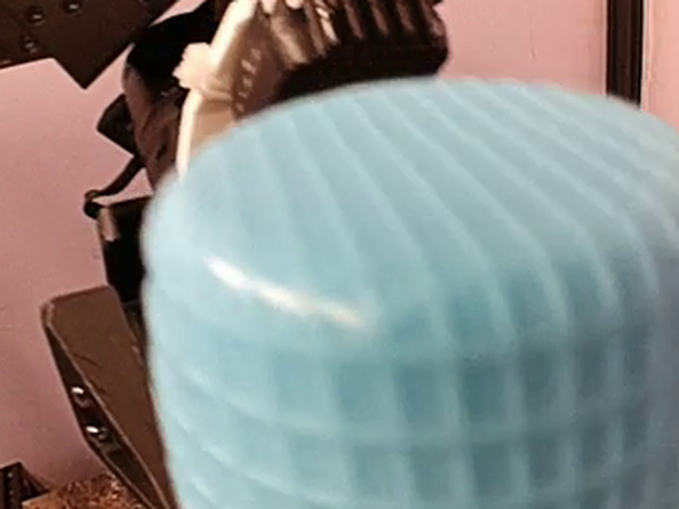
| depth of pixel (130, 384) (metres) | 0.157 |
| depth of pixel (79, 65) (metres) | 0.218 |
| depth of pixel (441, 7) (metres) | 0.611 |
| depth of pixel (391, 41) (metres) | 0.120 |
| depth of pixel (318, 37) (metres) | 0.117 |
